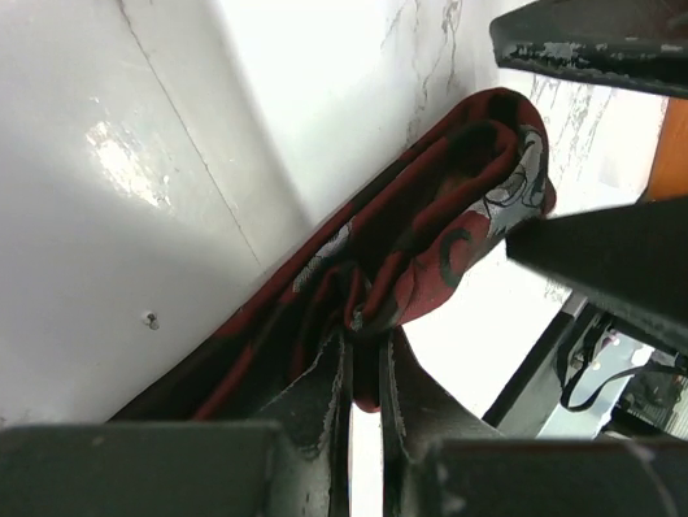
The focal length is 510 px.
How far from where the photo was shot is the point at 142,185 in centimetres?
9.6

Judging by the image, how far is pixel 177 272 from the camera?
0.357ft

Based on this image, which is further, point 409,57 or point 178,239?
point 409,57

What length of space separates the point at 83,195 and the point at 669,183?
438 millimetres

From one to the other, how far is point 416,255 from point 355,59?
0.050 metres

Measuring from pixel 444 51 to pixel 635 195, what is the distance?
32.3 cm

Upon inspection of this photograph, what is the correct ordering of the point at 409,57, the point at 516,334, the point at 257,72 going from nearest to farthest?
the point at 257,72 → the point at 409,57 → the point at 516,334

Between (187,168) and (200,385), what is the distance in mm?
51

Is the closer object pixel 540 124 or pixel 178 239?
pixel 178 239

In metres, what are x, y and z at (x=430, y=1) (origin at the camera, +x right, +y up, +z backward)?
(0.023, 0.068, -0.133)

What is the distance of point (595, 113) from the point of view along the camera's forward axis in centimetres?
25.7

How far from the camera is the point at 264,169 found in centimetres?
11.5

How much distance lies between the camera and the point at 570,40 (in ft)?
0.315

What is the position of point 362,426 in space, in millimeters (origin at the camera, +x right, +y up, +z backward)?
(4, -34, -101)

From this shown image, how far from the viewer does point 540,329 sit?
33.8 cm

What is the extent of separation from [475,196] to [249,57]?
0.216 feet

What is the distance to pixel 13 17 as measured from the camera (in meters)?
0.073

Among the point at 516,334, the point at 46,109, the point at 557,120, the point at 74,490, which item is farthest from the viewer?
the point at 516,334

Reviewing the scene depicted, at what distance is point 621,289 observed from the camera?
0.450 ft

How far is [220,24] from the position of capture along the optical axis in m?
0.095

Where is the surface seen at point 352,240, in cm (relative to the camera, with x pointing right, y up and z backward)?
(0.2, 0.5, -13.8)

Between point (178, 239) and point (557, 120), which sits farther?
point (557, 120)

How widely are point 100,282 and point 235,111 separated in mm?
42
